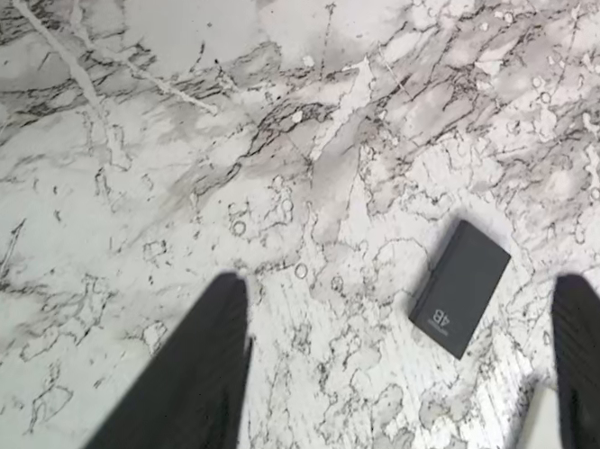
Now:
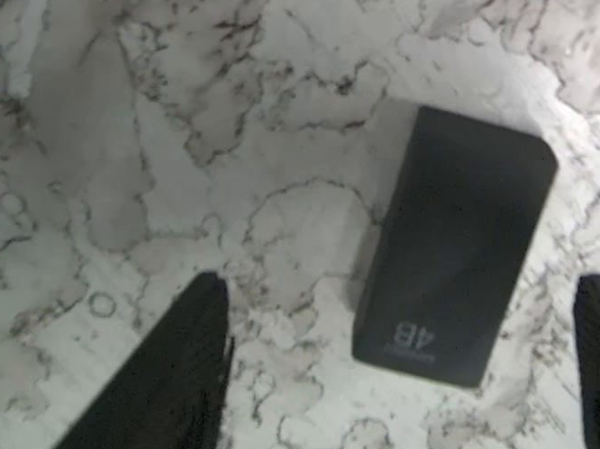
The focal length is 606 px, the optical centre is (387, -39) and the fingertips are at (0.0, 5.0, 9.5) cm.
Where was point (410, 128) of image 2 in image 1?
[455, 228]
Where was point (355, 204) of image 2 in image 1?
[423, 257]
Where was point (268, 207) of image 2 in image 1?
[389, 246]
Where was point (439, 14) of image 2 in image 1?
[476, 184]
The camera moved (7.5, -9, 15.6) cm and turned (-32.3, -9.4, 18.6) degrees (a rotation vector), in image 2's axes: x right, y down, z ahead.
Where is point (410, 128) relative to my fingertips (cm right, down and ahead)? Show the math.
Same point in image 1: (455, 228)
Lens distortion: small, but non-square pixels can throw off triangulation
Depth by eye ≈ 10.4 cm
Right of the camera ≈ 0.4 cm
Down from the camera ≈ 2.7 cm
Offset = (right, down, depth) - fingertips = (0.4, 2.7, 10.4) - (0.0, 5.0, 9.5) = (0.4, -2.3, 0.9) cm
Would closing now pinch that exact spot? no
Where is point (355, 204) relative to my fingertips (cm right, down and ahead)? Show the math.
Same point in image 1: (423, 257)
Lens distortion: small
Without the rotation = (423, 257) rotated by (32.3, 9.4, -18.6) degrees = (551, -138)
Shift in y = -138 - 204 = -342 px
Pixels from centre = -138 - (-39) = -99 px
Depth = (focal length × move down - pixels from centre × move ahead) / shift = (606 × (-9) - (-99) × 15.6) / (-342) = (-5454 - (-1544.4)) / (-342) = -3909.6 / (-342) = 11.4 cm
Right of the camera ≈ -0.6 cm
Down from the camera ≈ 4.3 cm
Offset = (right, down, depth) - fingertips = (-0.6, 4.3, 11.4) - (0.0, 5.0, 9.5) = (-0.6, -0.7, 1.9) cm
Would closing now pinch that exact spot? no
